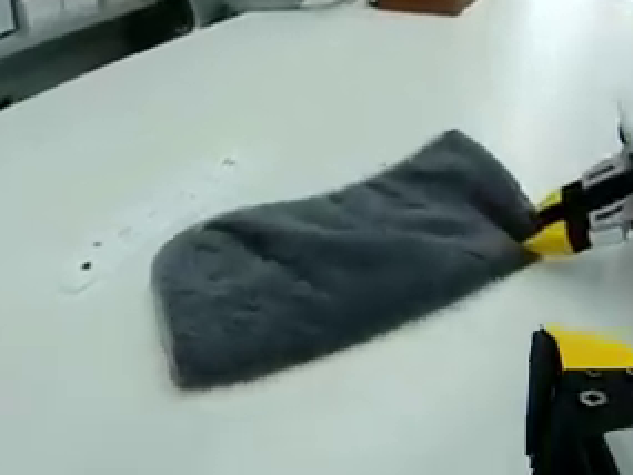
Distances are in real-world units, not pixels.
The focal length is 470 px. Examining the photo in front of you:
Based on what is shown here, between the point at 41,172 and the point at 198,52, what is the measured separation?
1.788 ft

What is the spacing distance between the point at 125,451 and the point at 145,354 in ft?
0.30

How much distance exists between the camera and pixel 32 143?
2.168ft

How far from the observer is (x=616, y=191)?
13.81 inches

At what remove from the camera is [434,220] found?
42.2 centimetres

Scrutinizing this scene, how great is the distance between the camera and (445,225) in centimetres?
41.9

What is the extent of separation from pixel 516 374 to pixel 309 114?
0.49 metres

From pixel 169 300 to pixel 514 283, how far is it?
11.43 inches

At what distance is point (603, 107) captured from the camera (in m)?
0.64

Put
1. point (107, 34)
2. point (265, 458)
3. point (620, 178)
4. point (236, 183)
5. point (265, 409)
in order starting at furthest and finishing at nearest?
point (107, 34) > point (236, 183) > point (620, 178) > point (265, 409) > point (265, 458)

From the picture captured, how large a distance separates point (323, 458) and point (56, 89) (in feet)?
3.04

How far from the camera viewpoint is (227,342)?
1.103 feet

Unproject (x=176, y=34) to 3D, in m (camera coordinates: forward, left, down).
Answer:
(2.875, 0.948, -1.369)

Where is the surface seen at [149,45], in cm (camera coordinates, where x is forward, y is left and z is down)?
(285.4, 113.2, -128.8)

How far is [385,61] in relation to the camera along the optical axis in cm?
86.0

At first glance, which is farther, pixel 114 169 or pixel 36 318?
pixel 114 169

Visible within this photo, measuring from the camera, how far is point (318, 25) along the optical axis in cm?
110.6

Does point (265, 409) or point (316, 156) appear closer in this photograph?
point (265, 409)

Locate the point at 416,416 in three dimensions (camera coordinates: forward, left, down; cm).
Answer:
(30.1, -7.0, 12.4)

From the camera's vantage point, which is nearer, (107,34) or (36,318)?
(36,318)

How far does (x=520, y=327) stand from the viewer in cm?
34.9

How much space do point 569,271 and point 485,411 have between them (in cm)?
16.7

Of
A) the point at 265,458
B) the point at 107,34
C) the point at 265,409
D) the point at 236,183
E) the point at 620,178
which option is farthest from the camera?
the point at 107,34
